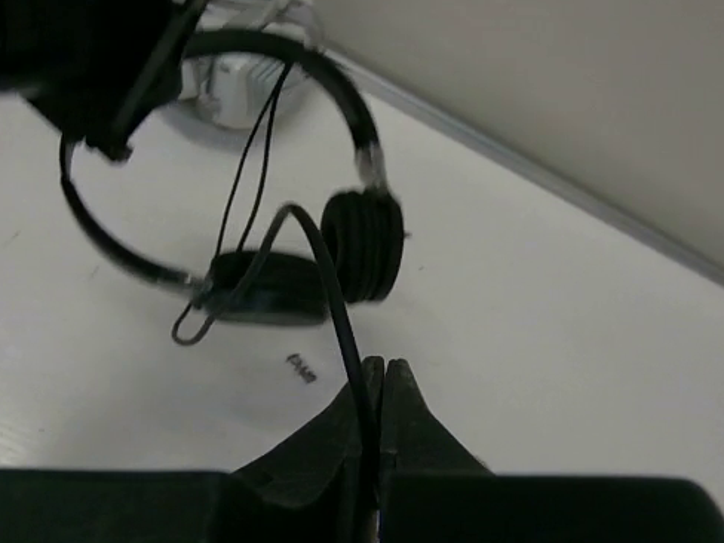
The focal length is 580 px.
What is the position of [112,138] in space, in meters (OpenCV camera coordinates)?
(-0.108, -0.057, 0.262)

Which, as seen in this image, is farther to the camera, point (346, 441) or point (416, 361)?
point (416, 361)

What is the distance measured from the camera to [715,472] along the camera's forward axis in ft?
1.660

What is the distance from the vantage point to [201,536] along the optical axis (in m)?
0.032

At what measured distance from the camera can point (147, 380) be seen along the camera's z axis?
43.1cm

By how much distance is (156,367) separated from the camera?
43.7 cm

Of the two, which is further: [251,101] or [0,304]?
[251,101]

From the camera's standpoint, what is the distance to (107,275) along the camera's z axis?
0.463 metres

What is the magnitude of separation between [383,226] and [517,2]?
330mm

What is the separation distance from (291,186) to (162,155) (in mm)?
114

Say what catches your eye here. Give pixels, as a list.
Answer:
- thin black cable (343, 324)

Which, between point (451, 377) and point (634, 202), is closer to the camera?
point (451, 377)

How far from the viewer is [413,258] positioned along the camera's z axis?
0.541 meters

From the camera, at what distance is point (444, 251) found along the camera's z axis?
1.814 feet

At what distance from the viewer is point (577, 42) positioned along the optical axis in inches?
21.28

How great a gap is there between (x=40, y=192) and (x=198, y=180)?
121mm

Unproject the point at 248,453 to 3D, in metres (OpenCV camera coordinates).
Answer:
(-0.082, 0.131, 0.422)

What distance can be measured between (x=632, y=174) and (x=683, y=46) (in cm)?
15.4
